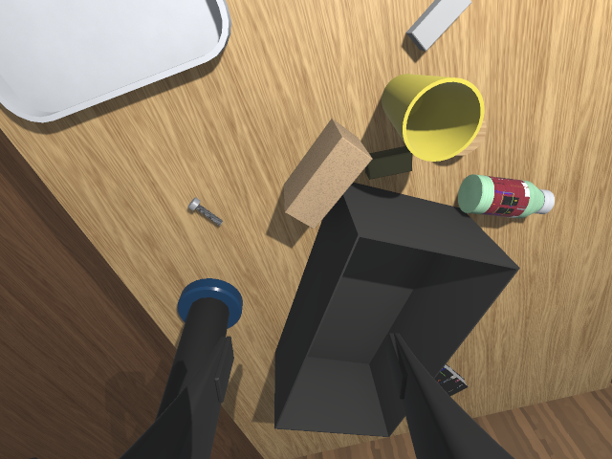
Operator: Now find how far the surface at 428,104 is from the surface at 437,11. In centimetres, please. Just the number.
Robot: 8.0
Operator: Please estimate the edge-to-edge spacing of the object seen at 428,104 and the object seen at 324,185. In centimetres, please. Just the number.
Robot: 3.1
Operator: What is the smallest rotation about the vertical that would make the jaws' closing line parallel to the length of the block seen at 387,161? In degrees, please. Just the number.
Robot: 9
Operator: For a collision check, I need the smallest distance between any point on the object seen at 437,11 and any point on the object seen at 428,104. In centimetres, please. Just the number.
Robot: 2.1
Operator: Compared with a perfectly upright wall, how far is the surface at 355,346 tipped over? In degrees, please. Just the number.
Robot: 90
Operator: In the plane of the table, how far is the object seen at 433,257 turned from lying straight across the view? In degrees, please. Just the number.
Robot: 74
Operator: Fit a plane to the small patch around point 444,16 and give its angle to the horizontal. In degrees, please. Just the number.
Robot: 0
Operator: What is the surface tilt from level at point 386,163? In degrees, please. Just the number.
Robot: 0
